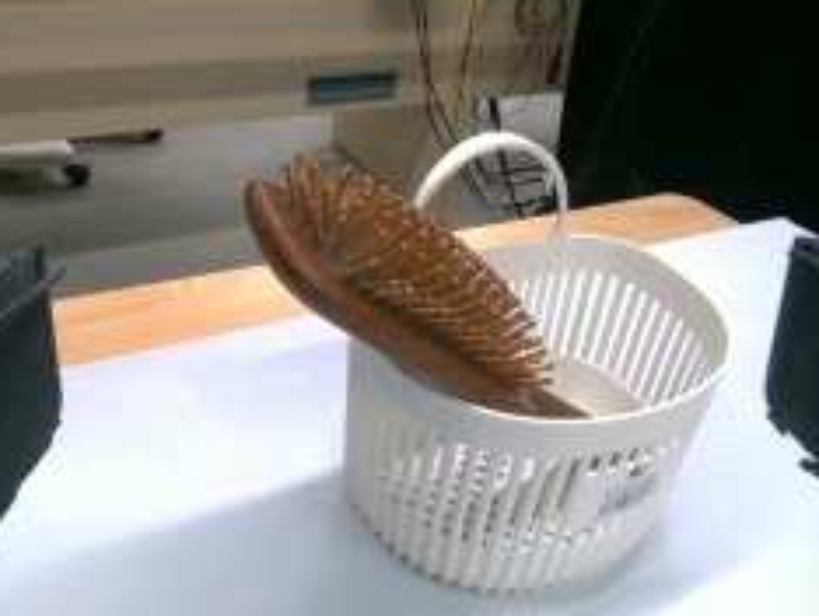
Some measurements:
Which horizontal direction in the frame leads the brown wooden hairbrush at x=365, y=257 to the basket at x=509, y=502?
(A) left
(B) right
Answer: (B) right
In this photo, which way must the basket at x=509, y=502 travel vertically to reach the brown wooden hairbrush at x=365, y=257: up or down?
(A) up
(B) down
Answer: (A) up
